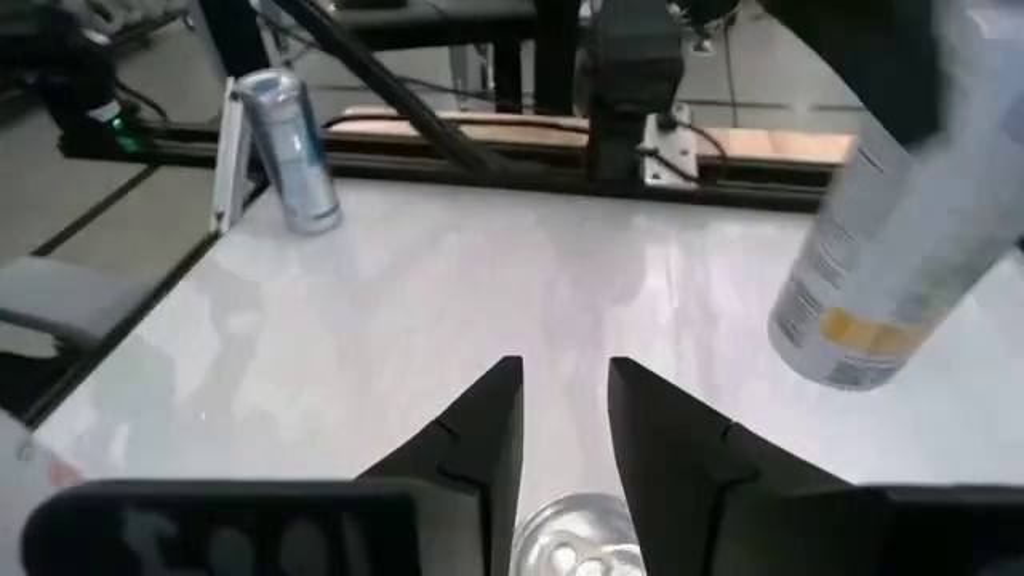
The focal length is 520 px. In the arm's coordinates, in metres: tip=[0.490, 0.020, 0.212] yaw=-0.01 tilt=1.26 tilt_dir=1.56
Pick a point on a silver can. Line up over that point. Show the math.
Silver can: pixel (573, 541)
Going straight down, the gripper lands at: (557, 556)
Error right in the picture: about 0.005 m
Error up in the picture: about 0.004 m
Picture right, in the arm's axes = (cos(yaw), sin(yaw)) = (cos(-0.01), sin(-0.01)) = (1.000, -0.010)
Picture up, in the arm's axes = (-sin(yaw), cos(yaw)) = (0.010, 1.000)
Move = error right * picture right + error up * picture up = 0.005 * (1.000, -0.010) + 0.004 * (0.010, 1.000) = (0.005, 0.004) m
Target = tip + move = (0.490, 0.020) + (0.005, 0.004) = (0.495, 0.024) m
Length of the move = sqrt(0.005^2 + 0.004^2) = 0.006 m
Lined up before moving (within 0.02 m)? 0.006 < 0.02, so yes
